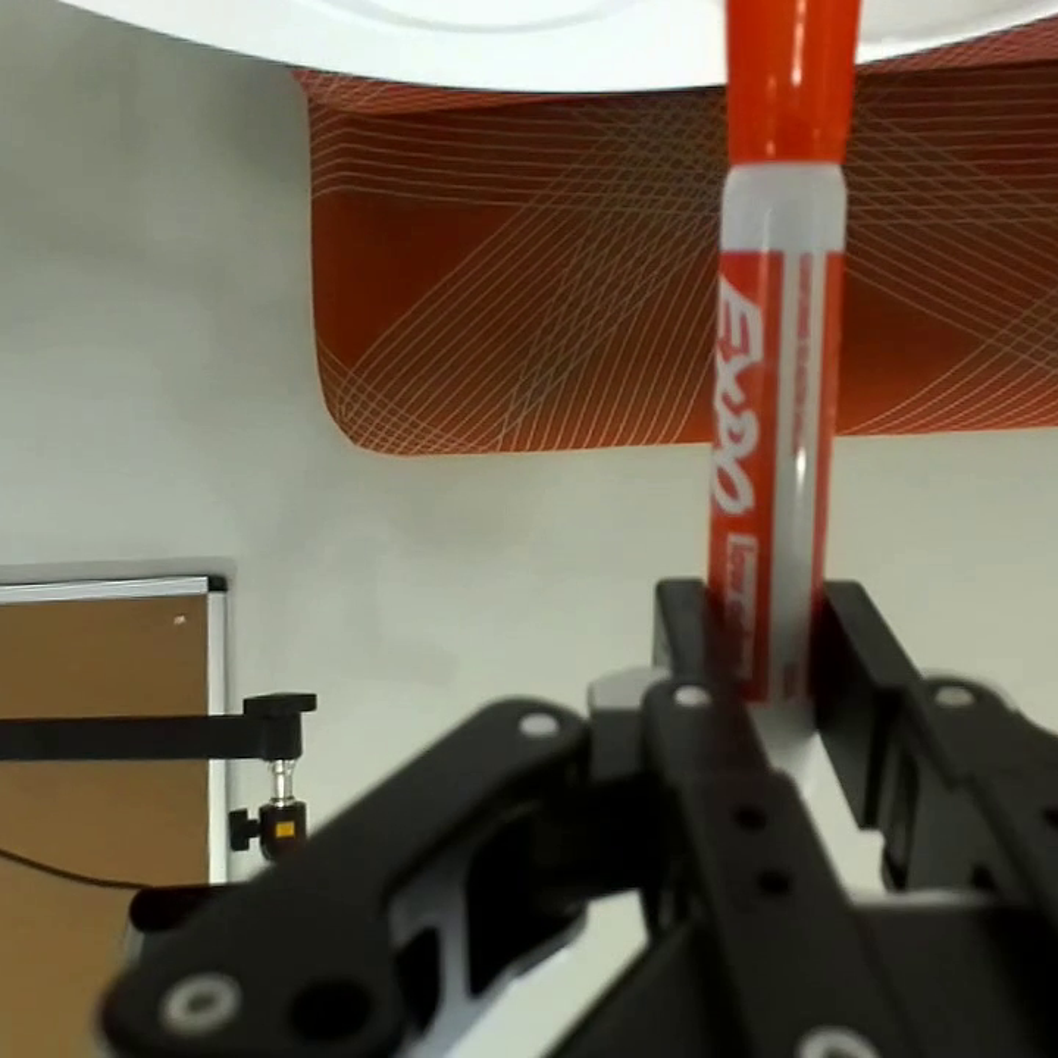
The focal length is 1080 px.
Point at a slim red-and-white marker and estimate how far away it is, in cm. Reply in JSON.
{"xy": [783, 460], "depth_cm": 15.2}
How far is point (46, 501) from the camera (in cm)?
127.9
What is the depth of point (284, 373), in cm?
125.4
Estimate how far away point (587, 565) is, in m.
1.236
